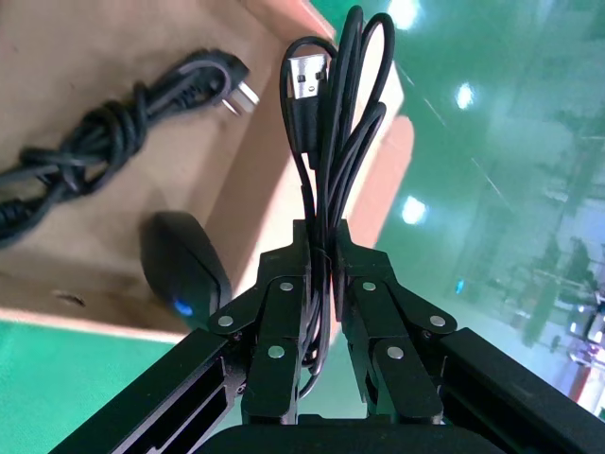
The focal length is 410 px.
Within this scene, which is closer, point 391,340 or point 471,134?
point 391,340

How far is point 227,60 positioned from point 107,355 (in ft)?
0.720

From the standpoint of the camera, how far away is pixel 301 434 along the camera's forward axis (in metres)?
0.066

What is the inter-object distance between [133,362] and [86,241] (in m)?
0.105

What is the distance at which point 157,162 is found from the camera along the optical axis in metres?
0.277

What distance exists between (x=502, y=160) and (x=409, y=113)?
1.072ft

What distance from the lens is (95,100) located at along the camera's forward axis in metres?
0.243

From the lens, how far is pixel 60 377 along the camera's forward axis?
0.271 m

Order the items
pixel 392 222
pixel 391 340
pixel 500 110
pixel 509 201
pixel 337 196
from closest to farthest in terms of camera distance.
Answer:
pixel 391 340 < pixel 337 196 < pixel 392 222 < pixel 500 110 < pixel 509 201

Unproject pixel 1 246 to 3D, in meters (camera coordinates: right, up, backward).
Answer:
(-0.164, -0.011, -0.220)

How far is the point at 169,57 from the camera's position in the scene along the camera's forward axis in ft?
0.875

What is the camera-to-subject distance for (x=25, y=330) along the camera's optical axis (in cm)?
24.8

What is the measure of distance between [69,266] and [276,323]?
0.690ft

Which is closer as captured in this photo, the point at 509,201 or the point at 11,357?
the point at 11,357

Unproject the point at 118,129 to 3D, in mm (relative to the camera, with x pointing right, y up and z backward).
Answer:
(-104, 55, -230)

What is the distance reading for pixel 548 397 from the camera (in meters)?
0.079

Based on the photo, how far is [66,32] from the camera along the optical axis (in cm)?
22.4

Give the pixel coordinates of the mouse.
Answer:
(181, 270)
